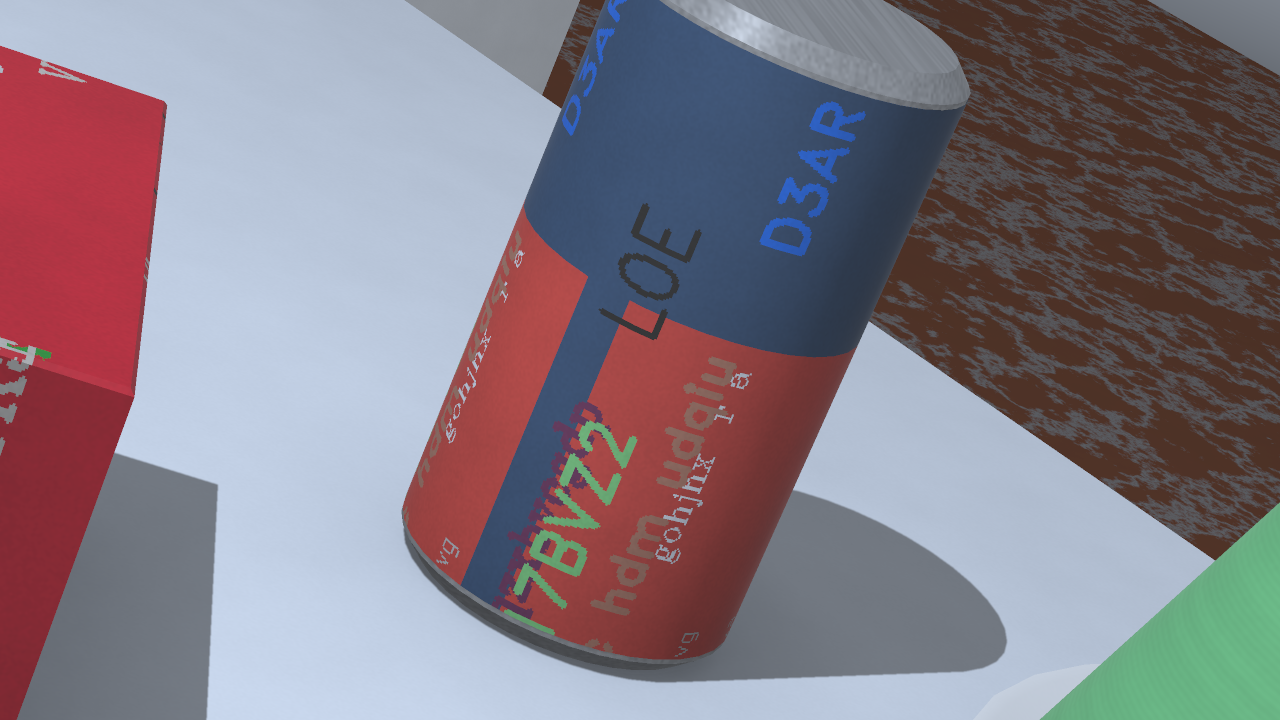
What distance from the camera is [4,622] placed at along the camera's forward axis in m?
0.421

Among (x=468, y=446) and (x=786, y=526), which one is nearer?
(x=468, y=446)

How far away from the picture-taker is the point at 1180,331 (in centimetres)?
368.4

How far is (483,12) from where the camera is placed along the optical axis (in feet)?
5.988

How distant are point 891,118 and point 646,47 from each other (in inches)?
1.71

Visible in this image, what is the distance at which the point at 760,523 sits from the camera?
0.571m

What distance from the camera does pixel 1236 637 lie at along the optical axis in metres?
0.236

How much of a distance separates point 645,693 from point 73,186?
0.157m

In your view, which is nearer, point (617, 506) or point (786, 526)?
point (617, 506)

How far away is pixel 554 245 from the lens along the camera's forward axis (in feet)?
1.811

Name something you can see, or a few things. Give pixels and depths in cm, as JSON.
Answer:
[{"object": "can", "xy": [677, 316], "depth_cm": 54.2}]

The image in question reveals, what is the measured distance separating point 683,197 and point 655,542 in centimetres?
6.4

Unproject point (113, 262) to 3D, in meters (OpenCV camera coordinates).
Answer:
(-0.075, -0.014, 0.448)

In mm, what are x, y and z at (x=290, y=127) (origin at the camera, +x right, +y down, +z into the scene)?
(-87, -58, 781)

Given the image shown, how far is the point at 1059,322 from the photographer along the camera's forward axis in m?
3.524

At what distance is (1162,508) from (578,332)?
2585 mm

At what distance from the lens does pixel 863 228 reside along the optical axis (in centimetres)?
54.4

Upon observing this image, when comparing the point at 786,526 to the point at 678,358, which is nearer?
the point at 678,358
